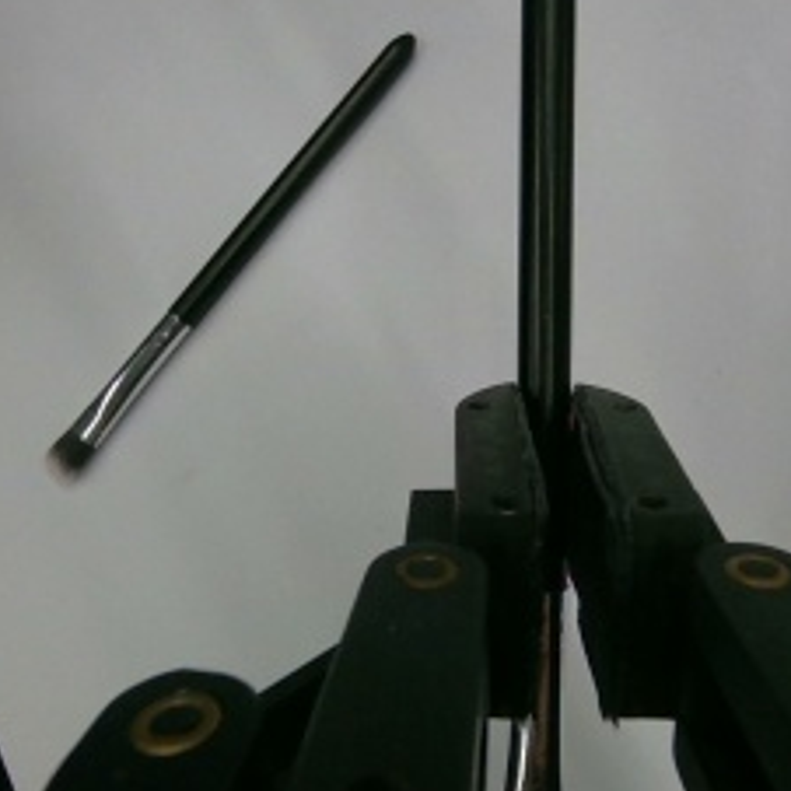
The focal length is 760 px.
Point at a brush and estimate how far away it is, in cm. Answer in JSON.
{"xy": [229, 260], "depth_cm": 20.3}
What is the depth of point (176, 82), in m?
0.218
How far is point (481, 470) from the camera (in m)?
0.079
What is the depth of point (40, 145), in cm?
21.8
